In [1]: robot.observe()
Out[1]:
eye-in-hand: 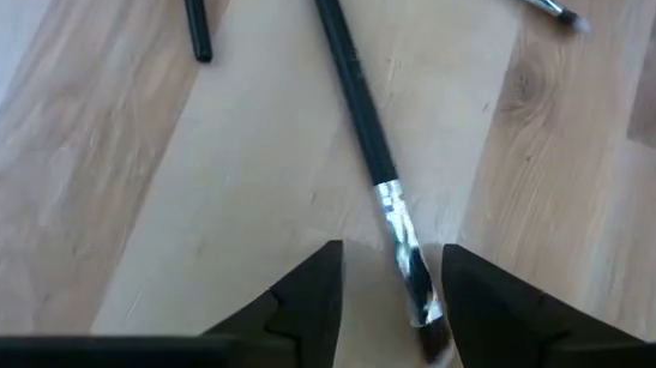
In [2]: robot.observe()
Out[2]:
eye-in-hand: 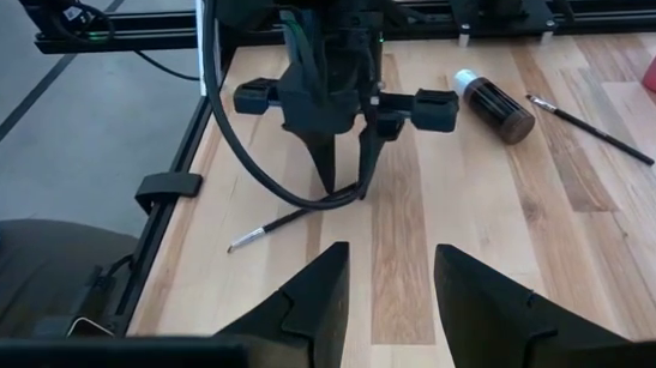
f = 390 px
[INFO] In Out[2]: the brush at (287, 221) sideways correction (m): left 0.073
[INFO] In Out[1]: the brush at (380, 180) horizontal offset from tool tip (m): left 0.004
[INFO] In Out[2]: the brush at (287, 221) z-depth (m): 0.349
